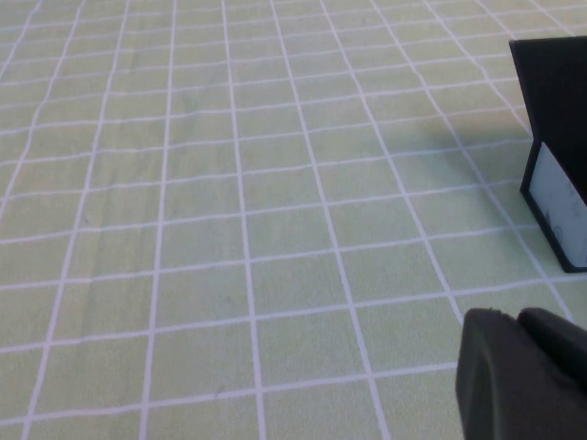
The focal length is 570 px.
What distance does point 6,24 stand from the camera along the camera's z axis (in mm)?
614

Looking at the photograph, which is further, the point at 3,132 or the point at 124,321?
the point at 3,132

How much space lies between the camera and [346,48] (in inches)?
20.57

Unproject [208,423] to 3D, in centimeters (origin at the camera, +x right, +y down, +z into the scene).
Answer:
(-3.8, 9.2, 25.7)

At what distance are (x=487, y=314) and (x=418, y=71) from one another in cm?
40.4

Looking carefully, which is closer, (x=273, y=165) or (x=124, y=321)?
(x=124, y=321)

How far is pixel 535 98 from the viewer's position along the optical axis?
0.315m

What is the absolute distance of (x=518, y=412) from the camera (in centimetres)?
7.6

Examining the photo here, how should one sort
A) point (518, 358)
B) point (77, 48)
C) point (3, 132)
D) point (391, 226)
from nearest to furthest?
point (518, 358) < point (391, 226) < point (3, 132) < point (77, 48)

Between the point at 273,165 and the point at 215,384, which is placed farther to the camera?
the point at 273,165

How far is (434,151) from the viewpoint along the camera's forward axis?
0.397 m

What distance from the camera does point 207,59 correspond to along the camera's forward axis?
52.7 centimetres

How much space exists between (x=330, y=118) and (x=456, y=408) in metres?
0.247

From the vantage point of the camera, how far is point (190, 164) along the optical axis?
40.5 centimetres

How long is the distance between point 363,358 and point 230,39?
379 millimetres

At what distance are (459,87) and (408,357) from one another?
259 mm

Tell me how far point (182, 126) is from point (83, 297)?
172 mm

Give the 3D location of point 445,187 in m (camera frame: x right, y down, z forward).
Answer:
(0.097, -0.021, 0.368)

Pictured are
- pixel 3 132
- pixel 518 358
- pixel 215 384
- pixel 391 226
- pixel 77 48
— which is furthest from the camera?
pixel 77 48

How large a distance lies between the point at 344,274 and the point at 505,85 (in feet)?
0.776

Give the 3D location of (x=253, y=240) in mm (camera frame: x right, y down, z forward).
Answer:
(-24, 13, 343)

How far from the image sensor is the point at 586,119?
30.9 centimetres

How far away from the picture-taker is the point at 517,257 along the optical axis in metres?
0.320
